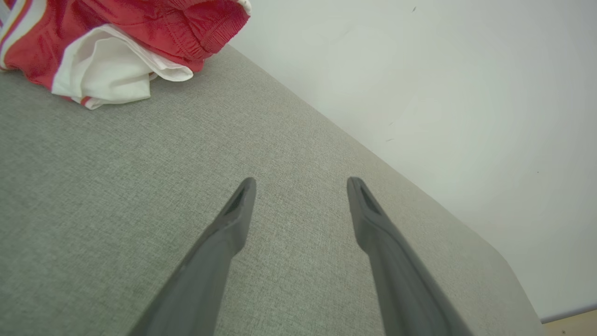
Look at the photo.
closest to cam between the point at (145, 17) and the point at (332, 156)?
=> The point at (145, 17)
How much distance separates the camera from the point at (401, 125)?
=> Around 59 centimeters
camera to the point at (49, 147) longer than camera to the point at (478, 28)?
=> No
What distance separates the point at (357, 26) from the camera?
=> Around 49 centimeters
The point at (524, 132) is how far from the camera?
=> Around 55 centimeters
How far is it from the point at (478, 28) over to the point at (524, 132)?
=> Around 30 centimeters
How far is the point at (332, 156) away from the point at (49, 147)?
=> Around 29 centimeters
